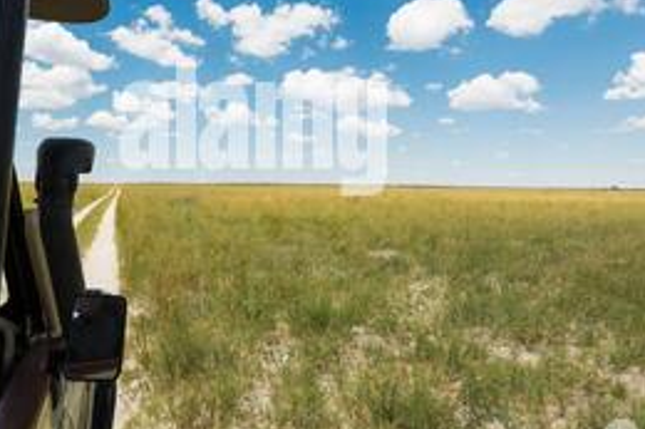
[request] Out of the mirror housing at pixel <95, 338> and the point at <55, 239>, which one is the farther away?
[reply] The point at <55, 239>
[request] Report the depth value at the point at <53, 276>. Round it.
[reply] 2.0 m
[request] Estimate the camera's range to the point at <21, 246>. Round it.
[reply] 1.9 m
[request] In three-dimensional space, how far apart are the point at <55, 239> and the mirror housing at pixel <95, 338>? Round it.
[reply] 0.4 m
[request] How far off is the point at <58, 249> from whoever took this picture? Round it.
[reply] 2.0 m
